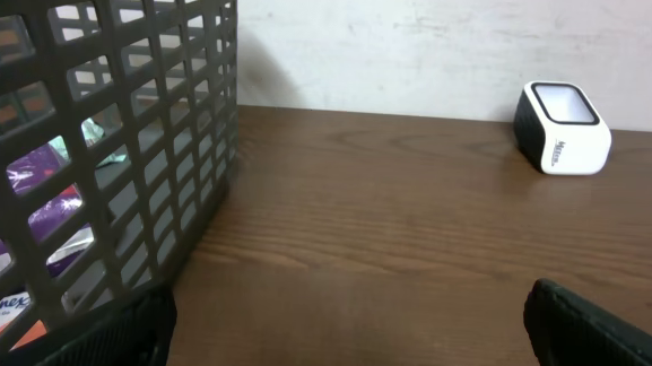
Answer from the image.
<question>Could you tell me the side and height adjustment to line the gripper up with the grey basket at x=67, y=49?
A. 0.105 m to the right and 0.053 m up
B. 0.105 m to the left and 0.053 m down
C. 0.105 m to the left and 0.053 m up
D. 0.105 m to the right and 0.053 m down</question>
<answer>C.</answer>
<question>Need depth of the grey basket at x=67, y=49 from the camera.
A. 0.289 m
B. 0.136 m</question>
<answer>B.</answer>
